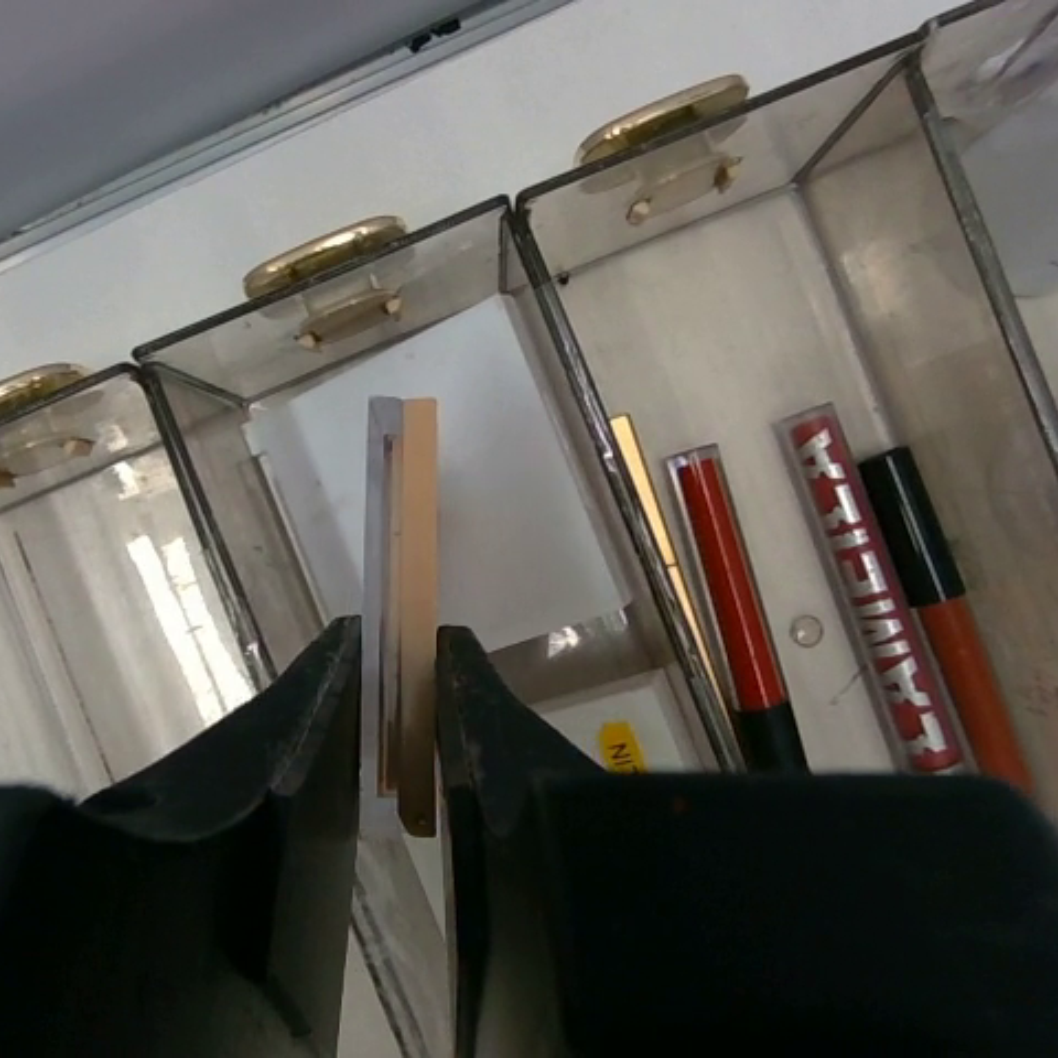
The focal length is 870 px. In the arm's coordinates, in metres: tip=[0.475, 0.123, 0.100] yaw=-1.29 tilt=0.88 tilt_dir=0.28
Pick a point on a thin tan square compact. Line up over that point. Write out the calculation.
Thin tan square compact: at (404, 519)
Going straight down, the gripper lands at: (404, 640)
Error right in the image: about 0.000 m
Error up in the image: about 0.021 m
Image right, in the arm's axes = (cos(yaw), sin(yaw)) = (cos(-1.29), sin(-1.29)) = (0.277, -0.961)
Image up, in the arm's axes = (-sin(yaw), cos(yaw)) = (0.961, 0.277)
Move = error right * image right + error up * image up = 0.000 * (0.277, -0.961) + 0.021 * (0.961, 0.277) = (0.020, 0.006) m
Target = tip + move = (0.475, 0.123) + (0.020, 0.006) = (0.495, 0.129) m
Distance to move = sqrt(0.020^2 + 0.006^2) = 0.021 m
Lined up before the move (within 0.02 m)? 0.021 >= 0.02, so no
